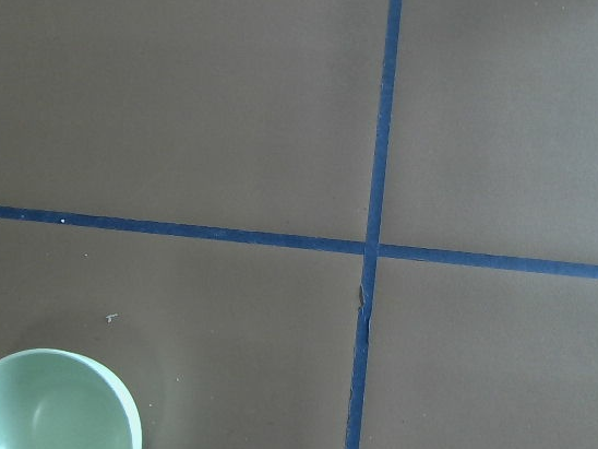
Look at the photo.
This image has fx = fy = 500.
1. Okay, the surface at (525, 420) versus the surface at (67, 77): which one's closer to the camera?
The surface at (525, 420), by the look of it.
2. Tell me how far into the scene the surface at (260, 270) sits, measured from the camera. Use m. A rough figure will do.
Close to 0.39m.
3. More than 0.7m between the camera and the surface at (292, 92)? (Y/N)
N
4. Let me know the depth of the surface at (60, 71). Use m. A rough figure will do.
About 0.43m.
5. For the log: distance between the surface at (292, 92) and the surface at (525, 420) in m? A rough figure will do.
About 0.30m apart.
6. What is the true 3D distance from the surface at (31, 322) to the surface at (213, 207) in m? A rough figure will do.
The distance is about 0.17m.
